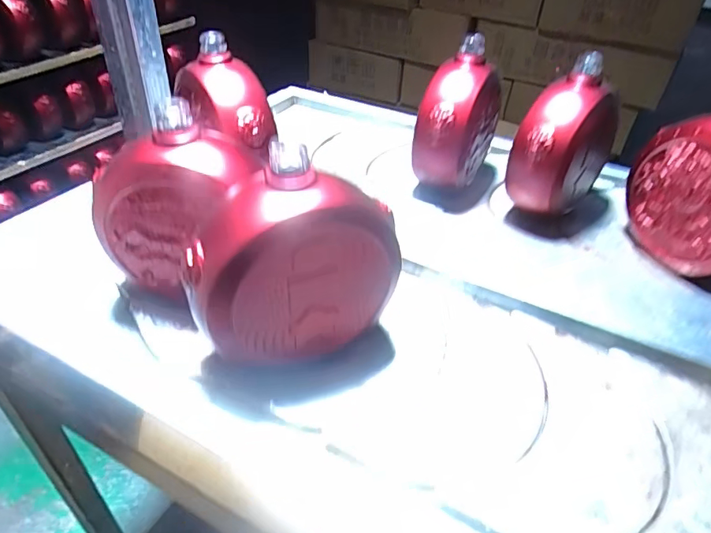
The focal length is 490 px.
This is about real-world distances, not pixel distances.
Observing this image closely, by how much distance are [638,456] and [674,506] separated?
0.033m

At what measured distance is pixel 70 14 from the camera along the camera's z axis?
96.1 centimetres

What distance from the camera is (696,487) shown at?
0.979 ft

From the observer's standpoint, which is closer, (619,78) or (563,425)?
(563,425)

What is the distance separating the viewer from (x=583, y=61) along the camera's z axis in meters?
0.447

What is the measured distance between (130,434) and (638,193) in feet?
1.627

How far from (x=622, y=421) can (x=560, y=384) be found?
44 millimetres

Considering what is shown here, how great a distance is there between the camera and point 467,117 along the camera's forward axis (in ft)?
1.567

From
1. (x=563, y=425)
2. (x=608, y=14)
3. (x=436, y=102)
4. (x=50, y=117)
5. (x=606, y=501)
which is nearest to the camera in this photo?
(x=606, y=501)

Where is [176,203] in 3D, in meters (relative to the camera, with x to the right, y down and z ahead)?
(-0.120, -0.043, 0.330)

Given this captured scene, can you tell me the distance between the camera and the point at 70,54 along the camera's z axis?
983 mm

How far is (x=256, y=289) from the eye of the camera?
0.290 metres

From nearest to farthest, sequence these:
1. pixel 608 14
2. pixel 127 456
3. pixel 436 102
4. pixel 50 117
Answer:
pixel 127 456 → pixel 436 102 → pixel 50 117 → pixel 608 14

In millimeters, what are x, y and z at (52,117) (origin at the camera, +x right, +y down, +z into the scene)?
(-647, -319, 1048)

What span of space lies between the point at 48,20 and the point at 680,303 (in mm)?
1129

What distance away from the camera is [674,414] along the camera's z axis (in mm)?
338

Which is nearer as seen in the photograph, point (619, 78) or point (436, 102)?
point (436, 102)

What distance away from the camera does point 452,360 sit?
0.379 meters

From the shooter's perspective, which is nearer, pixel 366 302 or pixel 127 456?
pixel 366 302

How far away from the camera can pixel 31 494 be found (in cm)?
95.6

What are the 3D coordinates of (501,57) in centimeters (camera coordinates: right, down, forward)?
(47.6, -68.2, 159.8)

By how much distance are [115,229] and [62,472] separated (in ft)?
1.252

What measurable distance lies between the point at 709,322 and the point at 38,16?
1144 mm
